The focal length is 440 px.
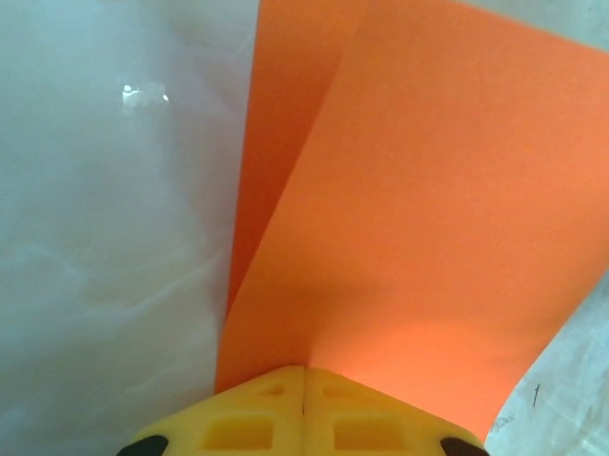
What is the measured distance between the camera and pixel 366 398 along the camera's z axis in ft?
0.248

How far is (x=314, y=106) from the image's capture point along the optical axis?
2.96 inches

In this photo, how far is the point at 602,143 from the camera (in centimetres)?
11.2

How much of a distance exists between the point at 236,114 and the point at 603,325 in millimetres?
177

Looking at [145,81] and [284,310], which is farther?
[284,310]

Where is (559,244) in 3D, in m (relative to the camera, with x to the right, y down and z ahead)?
(0.071, 0.005, 0.123)

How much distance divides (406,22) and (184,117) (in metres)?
0.043

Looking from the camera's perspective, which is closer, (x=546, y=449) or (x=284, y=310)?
(x=284, y=310)

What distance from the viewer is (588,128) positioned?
0.354 ft

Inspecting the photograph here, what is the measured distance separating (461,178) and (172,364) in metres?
0.070

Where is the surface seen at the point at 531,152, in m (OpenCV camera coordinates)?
(0.053, -0.017, 0.102)

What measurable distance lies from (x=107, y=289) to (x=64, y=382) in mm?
16

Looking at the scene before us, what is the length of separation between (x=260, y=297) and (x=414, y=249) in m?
0.036

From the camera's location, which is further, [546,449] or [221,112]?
[546,449]

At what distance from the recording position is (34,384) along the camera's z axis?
6.5cm

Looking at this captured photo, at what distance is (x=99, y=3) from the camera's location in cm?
5.6

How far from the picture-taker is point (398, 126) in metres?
0.083

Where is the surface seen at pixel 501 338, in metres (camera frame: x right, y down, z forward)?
(0.057, 0.032, 0.127)

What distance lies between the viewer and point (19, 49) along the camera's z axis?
5.3 cm

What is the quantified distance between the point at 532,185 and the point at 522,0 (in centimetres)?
4.2

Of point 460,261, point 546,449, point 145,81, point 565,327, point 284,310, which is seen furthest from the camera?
point 546,449

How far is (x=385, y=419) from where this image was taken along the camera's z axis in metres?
0.070

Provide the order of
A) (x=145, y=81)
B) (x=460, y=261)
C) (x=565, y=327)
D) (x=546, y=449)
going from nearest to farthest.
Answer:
(x=145, y=81) → (x=460, y=261) → (x=565, y=327) → (x=546, y=449)
